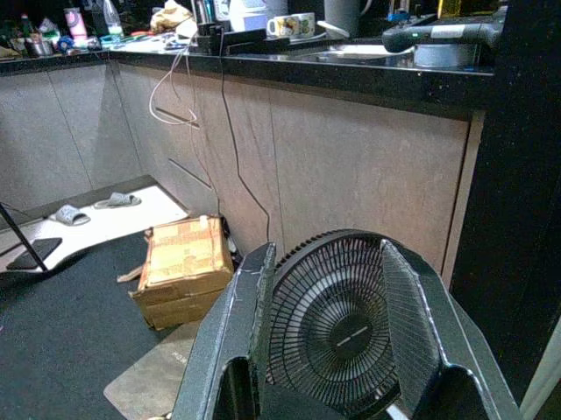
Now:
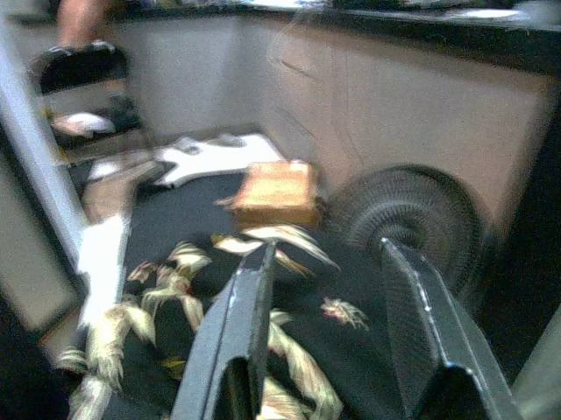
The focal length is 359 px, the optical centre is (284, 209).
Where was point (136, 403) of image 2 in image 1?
out of view
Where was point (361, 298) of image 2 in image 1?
out of view
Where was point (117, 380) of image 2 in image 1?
out of view
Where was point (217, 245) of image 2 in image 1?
out of view
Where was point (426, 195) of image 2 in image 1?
[362, 265]
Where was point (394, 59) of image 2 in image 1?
[291, 106]
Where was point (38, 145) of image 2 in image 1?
out of view
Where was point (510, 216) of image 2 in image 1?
[457, 277]
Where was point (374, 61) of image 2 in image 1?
[269, 108]
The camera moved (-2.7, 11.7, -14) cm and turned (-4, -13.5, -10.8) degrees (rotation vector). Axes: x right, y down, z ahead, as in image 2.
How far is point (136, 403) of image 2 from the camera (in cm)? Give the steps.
Same point in image 1: out of view, so can't triangulate
Depth ≈ 35.8 cm
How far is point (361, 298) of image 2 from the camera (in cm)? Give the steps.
Same point in image 1: out of view, so can't triangulate
Depth ≈ 40.3 cm
